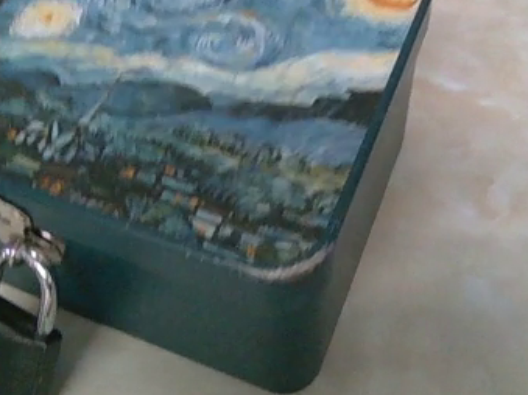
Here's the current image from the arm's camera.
To align with the gripper, the padlock must be shifted in the image frame to the right.
In image coordinates, the gripper lies on the following side of the painted tin near [183, 94]: right.
The vertical direction in the picture that takes the padlock to the painted tin near [183, 94] is up.
